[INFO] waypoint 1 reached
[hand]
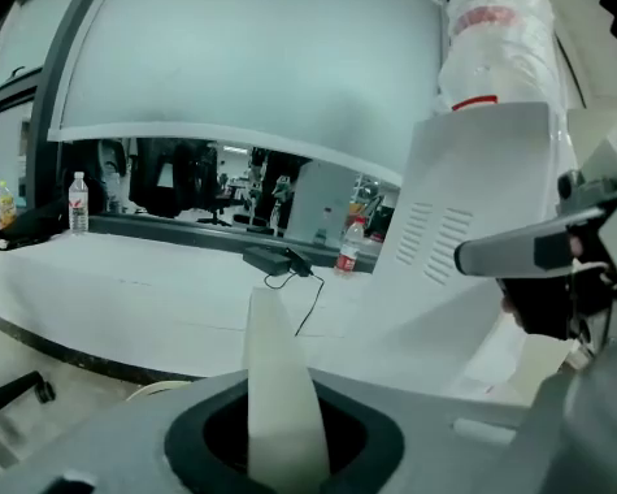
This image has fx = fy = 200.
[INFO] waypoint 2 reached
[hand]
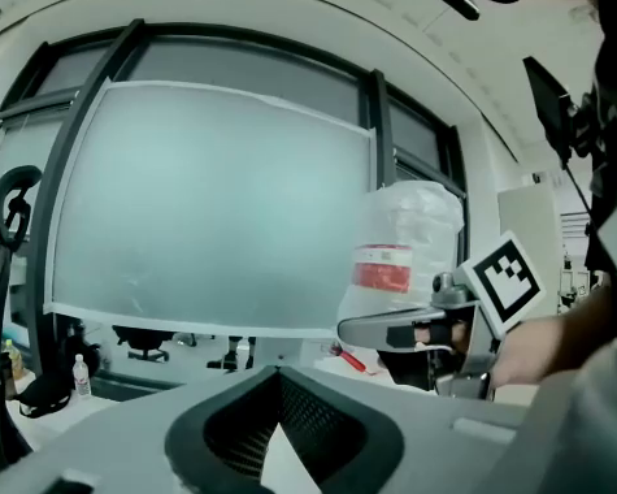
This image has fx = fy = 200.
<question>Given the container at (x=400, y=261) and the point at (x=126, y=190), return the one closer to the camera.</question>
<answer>The container at (x=400, y=261)</answer>
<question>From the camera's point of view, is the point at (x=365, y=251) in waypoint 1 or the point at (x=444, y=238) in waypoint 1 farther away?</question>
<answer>The point at (x=365, y=251) in waypoint 1</answer>
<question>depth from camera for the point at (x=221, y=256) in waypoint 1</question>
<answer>Approx. 58.5cm</answer>
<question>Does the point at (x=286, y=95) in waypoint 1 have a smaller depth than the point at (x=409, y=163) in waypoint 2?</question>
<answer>Yes</answer>
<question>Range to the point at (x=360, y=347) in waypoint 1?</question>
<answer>Approx. 43.3cm</answer>
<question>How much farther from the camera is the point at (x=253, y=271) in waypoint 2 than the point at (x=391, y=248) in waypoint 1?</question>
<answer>44.2cm</answer>
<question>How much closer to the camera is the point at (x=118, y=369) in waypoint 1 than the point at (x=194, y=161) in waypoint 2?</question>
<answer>43.2cm</answer>
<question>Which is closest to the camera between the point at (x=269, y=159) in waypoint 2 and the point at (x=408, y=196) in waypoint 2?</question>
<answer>The point at (x=408, y=196) in waypoint 2</answer>
